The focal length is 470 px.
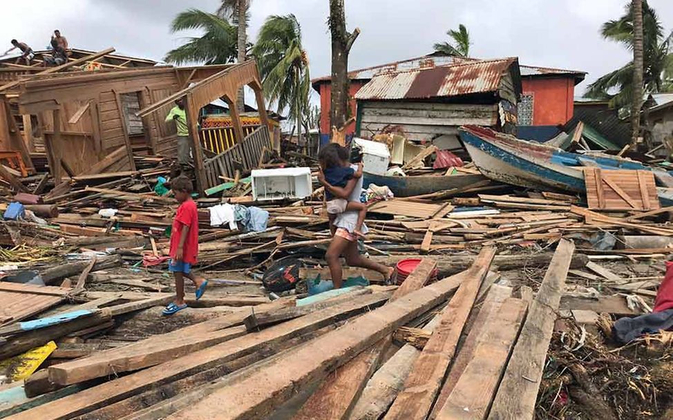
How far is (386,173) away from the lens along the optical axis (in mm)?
11086

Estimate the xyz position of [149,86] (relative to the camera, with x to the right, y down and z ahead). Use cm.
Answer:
(-534, -352, 1340)

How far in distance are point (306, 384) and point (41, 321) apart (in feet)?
9.90

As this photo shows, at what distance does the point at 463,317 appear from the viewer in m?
3.48

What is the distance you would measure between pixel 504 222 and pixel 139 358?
6972mm

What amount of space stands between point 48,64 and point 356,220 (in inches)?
571

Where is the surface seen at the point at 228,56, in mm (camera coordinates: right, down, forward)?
(-6331, -9000, 27453)

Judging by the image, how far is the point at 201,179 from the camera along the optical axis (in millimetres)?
10625

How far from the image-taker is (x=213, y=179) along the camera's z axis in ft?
36.4

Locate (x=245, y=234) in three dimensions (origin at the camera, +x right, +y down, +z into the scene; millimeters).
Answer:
(-1466, 396, 7566)

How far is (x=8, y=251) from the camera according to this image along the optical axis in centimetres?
695

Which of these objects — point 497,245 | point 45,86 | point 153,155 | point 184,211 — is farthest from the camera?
point 153,155

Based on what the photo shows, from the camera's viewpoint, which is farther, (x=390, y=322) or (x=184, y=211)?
(x=184, y=211)

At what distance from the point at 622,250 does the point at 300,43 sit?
1930cm

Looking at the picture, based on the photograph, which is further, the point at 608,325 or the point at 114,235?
the point at 114,235

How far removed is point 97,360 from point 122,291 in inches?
128

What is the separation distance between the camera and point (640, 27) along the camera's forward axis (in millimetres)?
17922

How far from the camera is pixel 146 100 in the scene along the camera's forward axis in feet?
44.0

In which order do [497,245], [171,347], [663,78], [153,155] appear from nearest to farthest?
[171,347] → [497,245] → [153,155] → [663,78]

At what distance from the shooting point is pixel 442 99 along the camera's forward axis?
14320 mm

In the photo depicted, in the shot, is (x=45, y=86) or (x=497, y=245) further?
(x=45, y=86)

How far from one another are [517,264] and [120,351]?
5053 mm

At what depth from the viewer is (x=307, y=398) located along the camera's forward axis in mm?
2457
